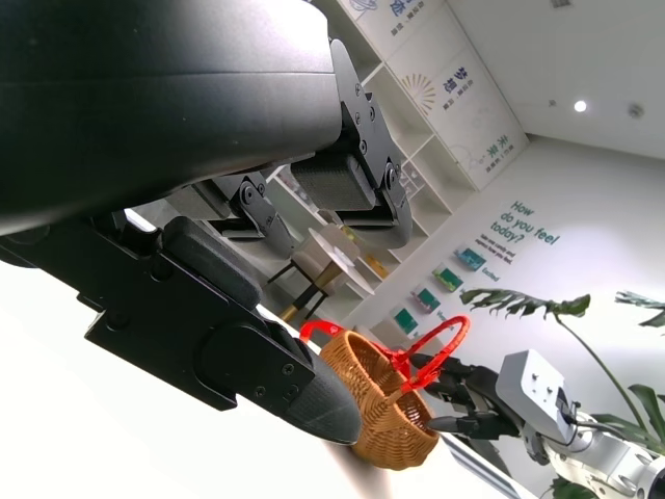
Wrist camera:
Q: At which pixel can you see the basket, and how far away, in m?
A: [378, 411], 0.49m
